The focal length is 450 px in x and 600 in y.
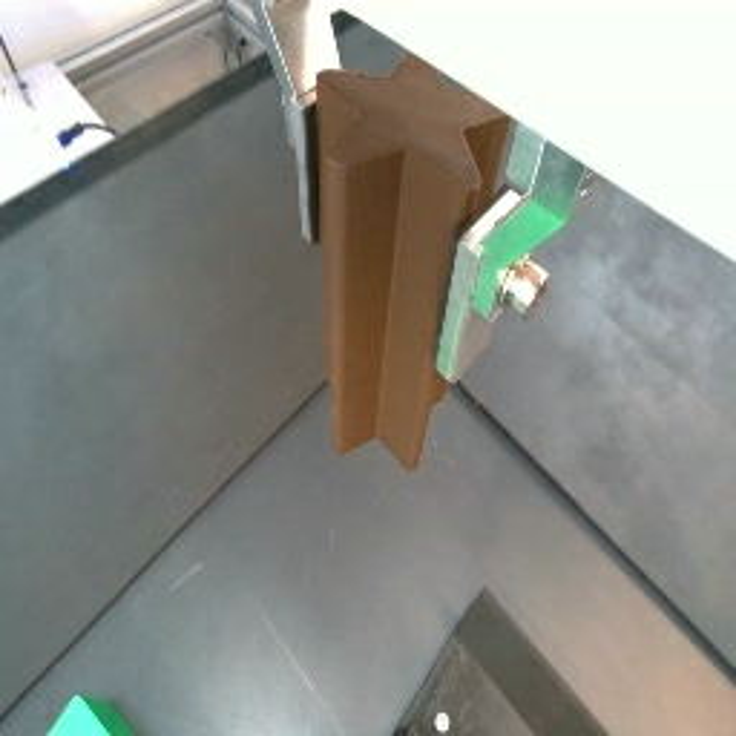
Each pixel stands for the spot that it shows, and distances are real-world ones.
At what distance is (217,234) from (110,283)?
0.286 feet

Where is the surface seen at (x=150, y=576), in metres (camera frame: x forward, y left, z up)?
(0.374, 0.174, -0.129)

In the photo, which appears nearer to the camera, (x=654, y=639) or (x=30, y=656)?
(x=30, y=656)

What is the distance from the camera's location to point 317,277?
438 millimetres

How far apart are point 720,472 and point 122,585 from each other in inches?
19.30

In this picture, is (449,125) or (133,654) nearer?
(449,125)

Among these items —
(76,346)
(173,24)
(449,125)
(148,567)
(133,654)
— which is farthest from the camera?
(173,24)

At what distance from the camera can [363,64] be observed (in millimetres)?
485

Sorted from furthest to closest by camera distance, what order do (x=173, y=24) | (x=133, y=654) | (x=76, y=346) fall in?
(x=173, y=24), (x=133, y=654), (x=76, y=346)

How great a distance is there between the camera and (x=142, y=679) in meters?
0.343

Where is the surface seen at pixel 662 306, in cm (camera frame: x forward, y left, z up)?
(37.6, -25.6, 4.1)

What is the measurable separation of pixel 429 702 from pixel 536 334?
26.0cm

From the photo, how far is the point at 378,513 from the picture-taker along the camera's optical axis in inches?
16.14

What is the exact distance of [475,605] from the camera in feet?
1.163

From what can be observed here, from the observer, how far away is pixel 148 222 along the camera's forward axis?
347mm

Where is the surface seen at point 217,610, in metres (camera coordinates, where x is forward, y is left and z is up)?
(0.367, 0.116, -0.147)

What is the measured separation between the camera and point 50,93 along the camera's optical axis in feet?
1.984

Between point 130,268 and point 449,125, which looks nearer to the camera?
point 449,125

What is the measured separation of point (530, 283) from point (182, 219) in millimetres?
324

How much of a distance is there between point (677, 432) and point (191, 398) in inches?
16.16

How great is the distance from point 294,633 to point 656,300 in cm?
36.7

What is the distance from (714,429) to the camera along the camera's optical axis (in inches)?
14.30

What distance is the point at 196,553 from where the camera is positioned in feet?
1.261
